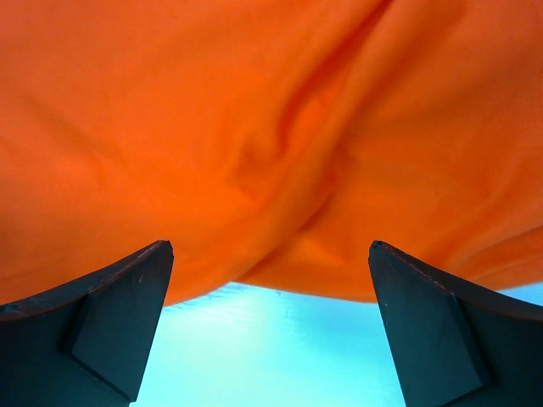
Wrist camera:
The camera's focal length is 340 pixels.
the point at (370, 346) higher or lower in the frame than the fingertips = lower
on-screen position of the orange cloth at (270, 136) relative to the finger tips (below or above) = above
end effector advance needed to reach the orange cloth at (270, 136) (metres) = 0.08
